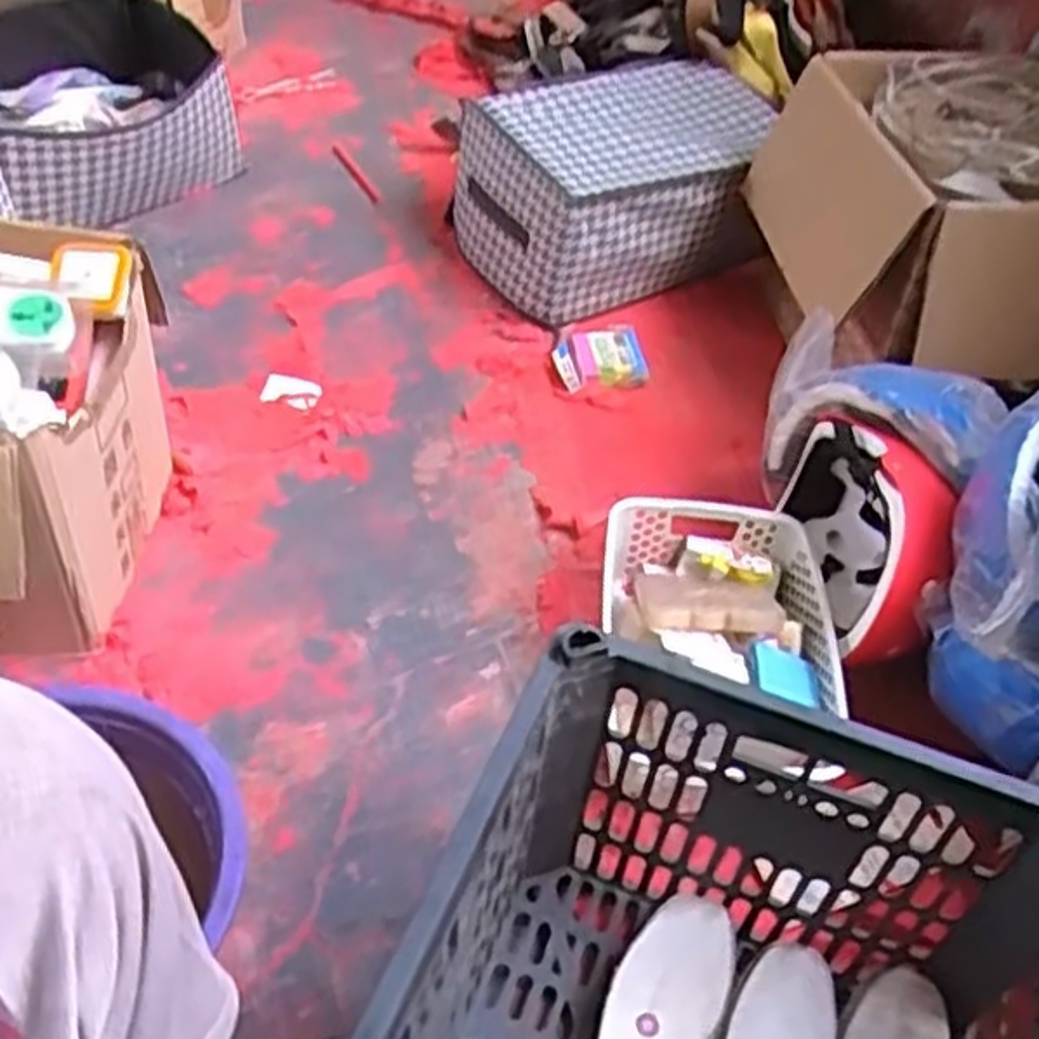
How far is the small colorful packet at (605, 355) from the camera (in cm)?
133.7
